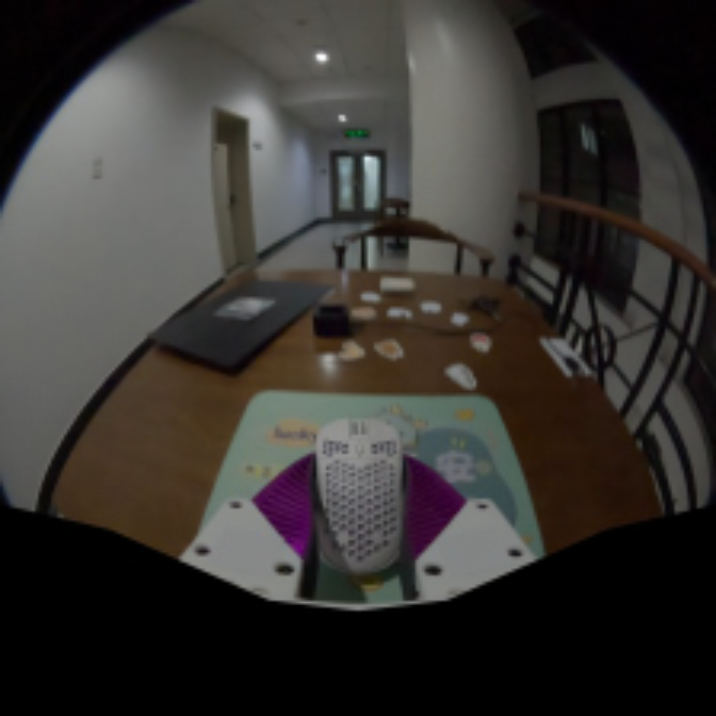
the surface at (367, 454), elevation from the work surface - 77 mm
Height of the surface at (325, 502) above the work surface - 62 mm
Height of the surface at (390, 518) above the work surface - 57 mm
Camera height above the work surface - 206 mm
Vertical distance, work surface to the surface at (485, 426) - 0 mm
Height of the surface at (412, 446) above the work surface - 0 mm
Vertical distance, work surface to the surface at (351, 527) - 54 mm
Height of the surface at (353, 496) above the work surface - 66 mm
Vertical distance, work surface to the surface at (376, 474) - 72 mm
